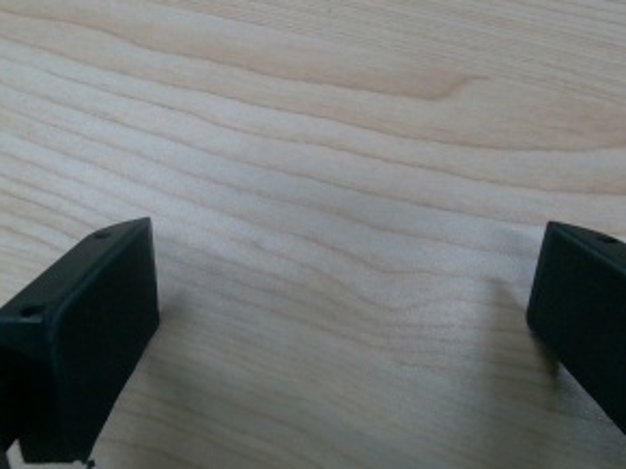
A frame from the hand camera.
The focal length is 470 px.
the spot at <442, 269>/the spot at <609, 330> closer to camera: the spot at <609, 330>
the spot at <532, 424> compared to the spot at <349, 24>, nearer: the spot at <532, 424>
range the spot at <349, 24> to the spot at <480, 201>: 8.2 centimetres
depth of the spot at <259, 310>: 13.9 centimetres
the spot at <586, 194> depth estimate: 15.2 centimetres
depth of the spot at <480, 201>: 15.1 centimetres
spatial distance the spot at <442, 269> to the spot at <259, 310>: 5.7 centimetres
